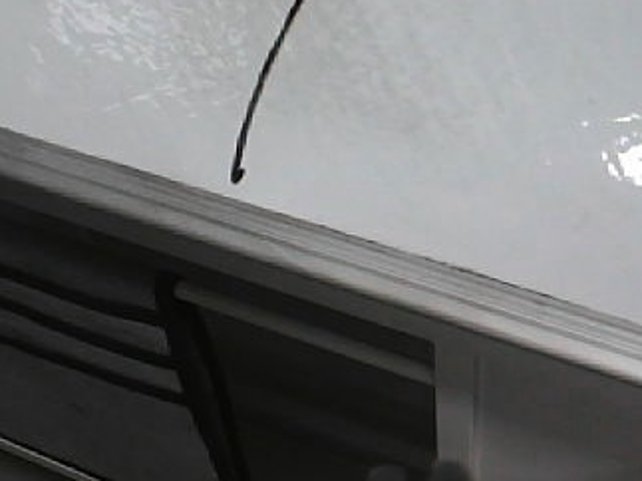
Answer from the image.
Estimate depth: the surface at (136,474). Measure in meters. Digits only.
0.727
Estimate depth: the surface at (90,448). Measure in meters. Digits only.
0.731
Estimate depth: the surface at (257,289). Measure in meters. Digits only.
0.485
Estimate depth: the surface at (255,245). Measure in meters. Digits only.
0.375
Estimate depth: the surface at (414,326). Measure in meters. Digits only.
0.369
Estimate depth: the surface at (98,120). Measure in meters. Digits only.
0.402
